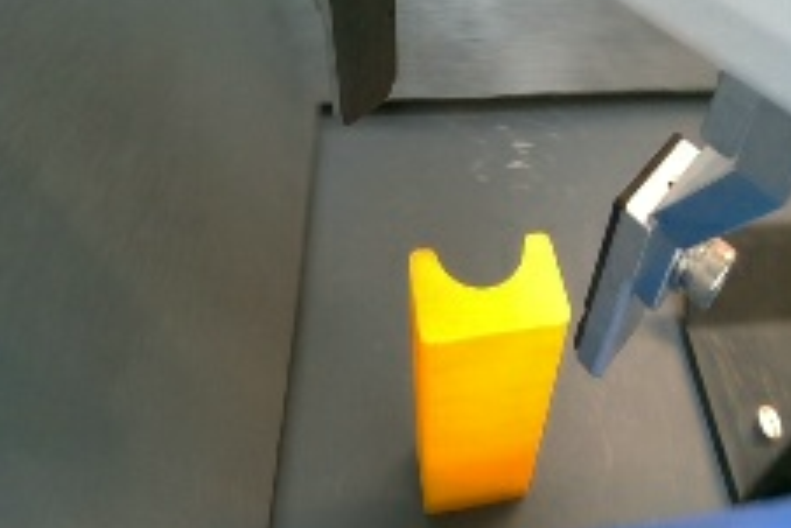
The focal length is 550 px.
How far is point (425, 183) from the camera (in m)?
0.34
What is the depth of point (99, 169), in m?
0.22
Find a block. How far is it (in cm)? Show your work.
Position in the image: (488, 361)
Edge pixels: (414, 377), (553, 371)
Span in the image = sqrt((553 - 414)^2 + (377 - 371)^2) = 139 px
Real span ≈ 4.8 cm
Distance from the camera = focal length * real span / span in the image = 550 * 4.8 / 139 = 19.0 cm
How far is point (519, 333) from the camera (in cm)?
17.0
